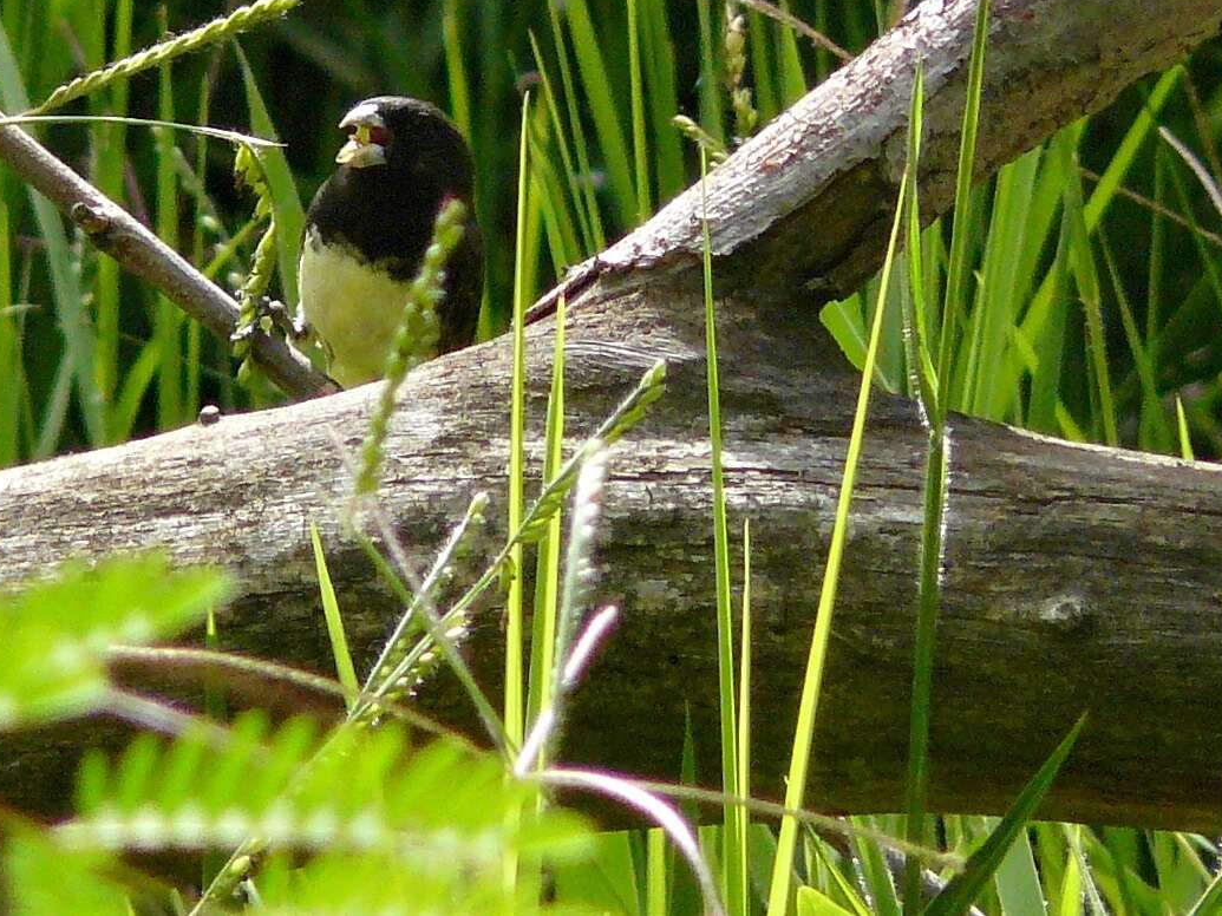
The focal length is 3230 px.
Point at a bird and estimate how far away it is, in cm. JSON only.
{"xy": [387, 234], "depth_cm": 94.2}
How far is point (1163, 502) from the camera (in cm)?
60.7
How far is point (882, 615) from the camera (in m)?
0.597
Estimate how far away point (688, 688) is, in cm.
59.6
